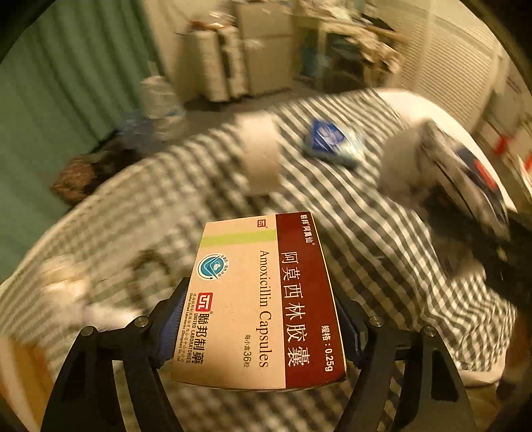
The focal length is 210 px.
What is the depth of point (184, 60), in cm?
109.3
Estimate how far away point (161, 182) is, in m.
0.213
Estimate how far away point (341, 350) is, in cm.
6.5
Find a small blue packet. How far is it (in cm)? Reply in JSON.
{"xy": [336, 143], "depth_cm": 20.7}
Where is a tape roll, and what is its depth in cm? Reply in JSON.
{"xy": [257, 129], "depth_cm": 14.6}
